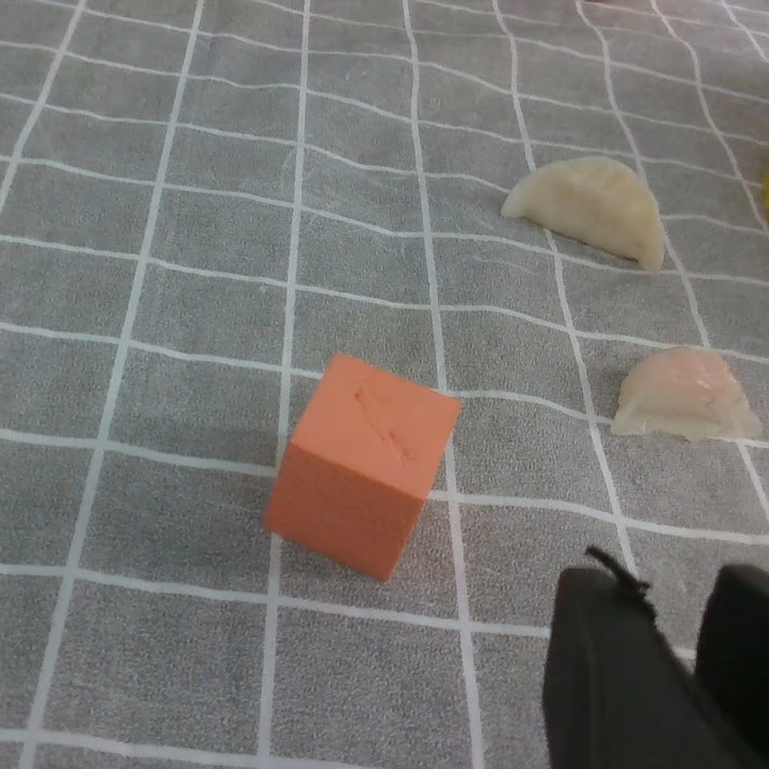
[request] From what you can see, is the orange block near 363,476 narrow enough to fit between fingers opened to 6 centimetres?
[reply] Yes
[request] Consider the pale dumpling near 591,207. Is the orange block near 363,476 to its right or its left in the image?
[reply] Left
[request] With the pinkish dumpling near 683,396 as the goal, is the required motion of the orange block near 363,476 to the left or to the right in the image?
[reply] Right
